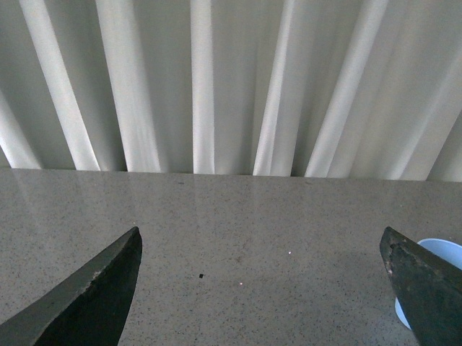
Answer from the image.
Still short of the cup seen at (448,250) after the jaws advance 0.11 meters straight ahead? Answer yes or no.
yes
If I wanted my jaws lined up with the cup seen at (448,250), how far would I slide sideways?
right by 0.247 meters
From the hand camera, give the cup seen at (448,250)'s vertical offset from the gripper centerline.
down by 0.173 meters
